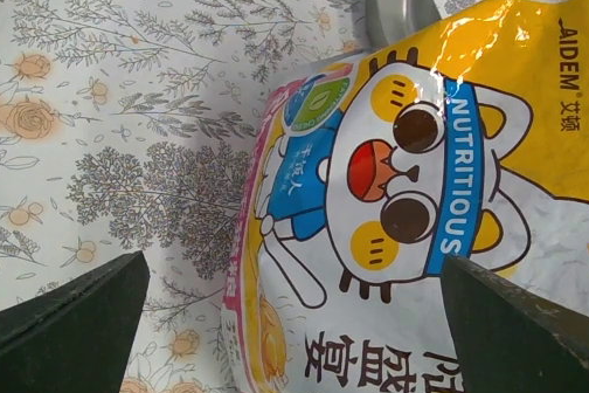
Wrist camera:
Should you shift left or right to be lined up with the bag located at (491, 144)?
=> right
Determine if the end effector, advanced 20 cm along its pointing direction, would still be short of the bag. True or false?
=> false
